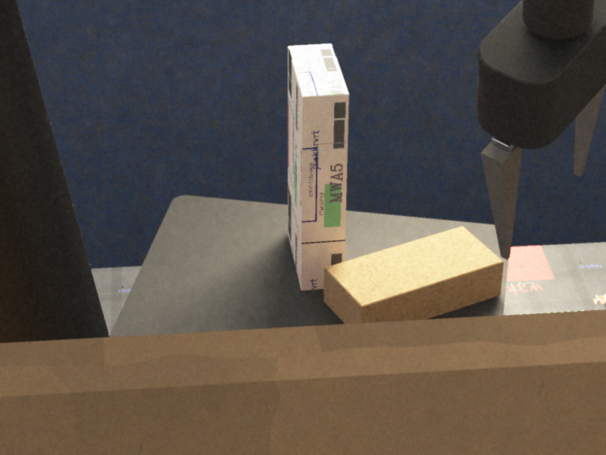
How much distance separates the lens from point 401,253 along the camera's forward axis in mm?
1208

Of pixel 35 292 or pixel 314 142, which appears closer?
pixel 35 292

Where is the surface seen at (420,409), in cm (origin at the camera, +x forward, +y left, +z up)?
(35.0, -2.7, -4.3)

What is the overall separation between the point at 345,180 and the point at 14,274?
0.75 meters

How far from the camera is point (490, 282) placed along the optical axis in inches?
47.40

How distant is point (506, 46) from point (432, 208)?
0.77 m

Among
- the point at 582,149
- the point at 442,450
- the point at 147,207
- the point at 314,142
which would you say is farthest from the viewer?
the point at 147,207

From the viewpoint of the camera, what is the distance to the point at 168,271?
1.24m

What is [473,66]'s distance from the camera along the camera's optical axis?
157.3 centimetres

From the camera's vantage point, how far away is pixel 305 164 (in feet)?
3.79

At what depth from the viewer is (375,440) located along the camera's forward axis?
354 mm

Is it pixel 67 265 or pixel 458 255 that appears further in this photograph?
pixel 458 255

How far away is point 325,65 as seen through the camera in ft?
3.83

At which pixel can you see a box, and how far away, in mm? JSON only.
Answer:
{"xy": [317, 161], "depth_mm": 1157}

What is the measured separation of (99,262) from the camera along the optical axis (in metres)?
1.66

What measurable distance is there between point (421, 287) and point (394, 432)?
0.82 m

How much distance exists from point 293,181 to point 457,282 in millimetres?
157

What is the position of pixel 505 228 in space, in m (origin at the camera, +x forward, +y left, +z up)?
(0.995, -0.135, -0.001)
